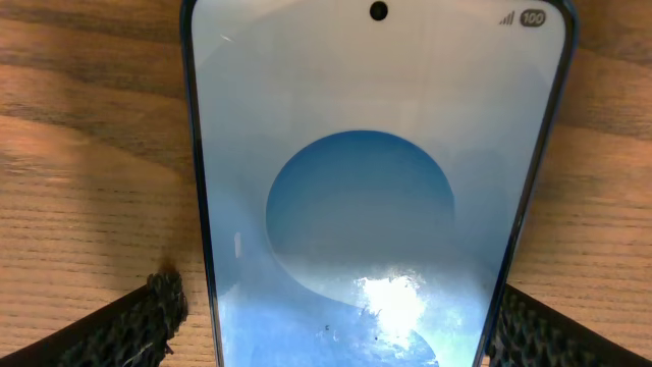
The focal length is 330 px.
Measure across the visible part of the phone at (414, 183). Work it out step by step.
True span ≈ 7.6 cm
Edge pixels: (197, 183), (533, 183)
Span in the image = 533 − 197 = 336 px
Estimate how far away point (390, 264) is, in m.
0.081
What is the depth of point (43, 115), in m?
0.078
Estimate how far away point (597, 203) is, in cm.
8.5
